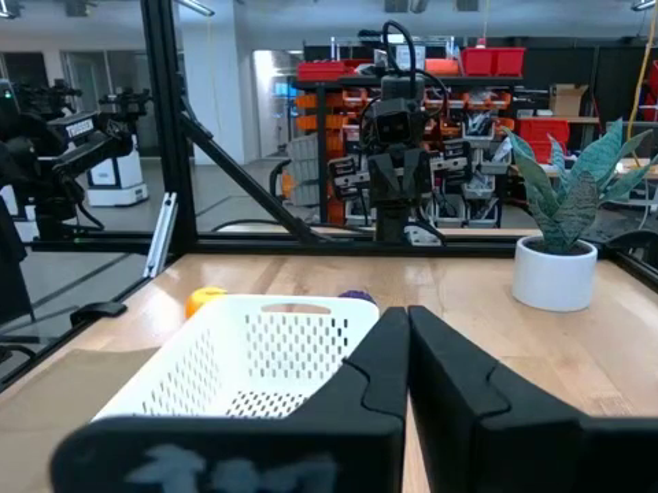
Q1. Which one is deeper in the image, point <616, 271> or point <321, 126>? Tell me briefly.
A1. Point <321, 126>, it's more distant.

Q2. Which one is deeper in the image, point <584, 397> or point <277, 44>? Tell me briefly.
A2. Point <277, 44>, it's more distant.

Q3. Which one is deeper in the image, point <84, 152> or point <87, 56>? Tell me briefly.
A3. Point <87, 56>, it's more distant.

